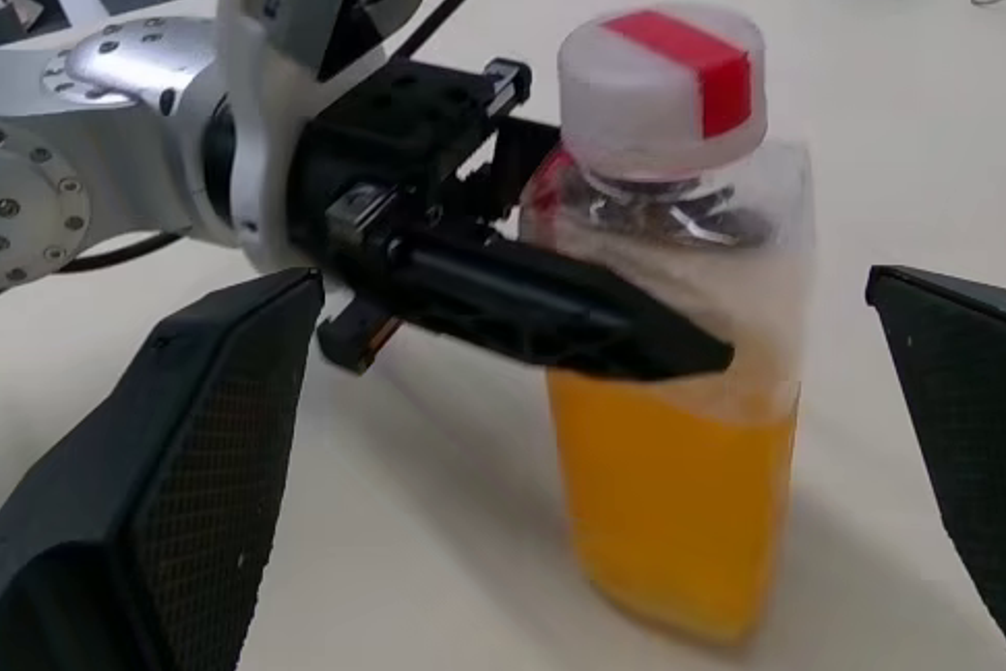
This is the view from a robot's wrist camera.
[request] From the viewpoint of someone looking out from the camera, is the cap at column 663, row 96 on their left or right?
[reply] right
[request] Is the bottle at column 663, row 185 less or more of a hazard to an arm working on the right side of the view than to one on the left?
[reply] more
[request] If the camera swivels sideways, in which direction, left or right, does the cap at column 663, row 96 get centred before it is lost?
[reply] right
